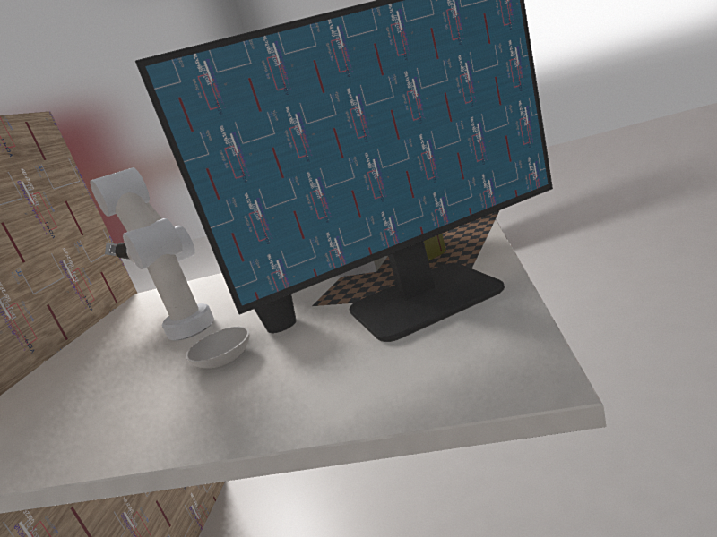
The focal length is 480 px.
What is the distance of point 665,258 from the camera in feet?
7.036

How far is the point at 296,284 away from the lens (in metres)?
0.693

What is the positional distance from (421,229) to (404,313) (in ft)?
0.439

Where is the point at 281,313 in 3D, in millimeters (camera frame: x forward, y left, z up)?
(812, 131, -77)

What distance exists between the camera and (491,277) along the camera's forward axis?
29.95 inches

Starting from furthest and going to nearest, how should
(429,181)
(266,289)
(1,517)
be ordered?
1. (1,517)
2. (429,181)
3. (266,289)

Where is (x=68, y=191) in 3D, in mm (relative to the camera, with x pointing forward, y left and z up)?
(1203, 733, 194)

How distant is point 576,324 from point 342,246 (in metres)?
1.469

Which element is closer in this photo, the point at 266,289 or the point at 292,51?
the point at 292,51

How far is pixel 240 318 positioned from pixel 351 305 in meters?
0.257

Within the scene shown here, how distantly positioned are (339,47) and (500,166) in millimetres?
314

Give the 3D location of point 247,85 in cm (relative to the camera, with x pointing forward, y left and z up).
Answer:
(61.0, 14.2, 23.5)

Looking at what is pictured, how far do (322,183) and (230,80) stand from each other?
175mm

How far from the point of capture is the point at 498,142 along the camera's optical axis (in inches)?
29.71

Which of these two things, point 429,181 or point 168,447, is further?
point 429,181

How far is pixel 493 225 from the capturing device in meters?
1.032

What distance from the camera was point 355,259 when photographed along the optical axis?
28.18 inches

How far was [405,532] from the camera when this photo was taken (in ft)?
3.975

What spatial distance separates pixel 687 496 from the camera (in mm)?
1089

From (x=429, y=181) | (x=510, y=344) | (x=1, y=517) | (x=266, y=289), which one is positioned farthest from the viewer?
(x=1, y=517)

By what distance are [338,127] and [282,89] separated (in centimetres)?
8.9

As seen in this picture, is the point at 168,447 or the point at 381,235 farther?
the point at 381,235

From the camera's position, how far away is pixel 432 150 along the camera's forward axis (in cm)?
71.9
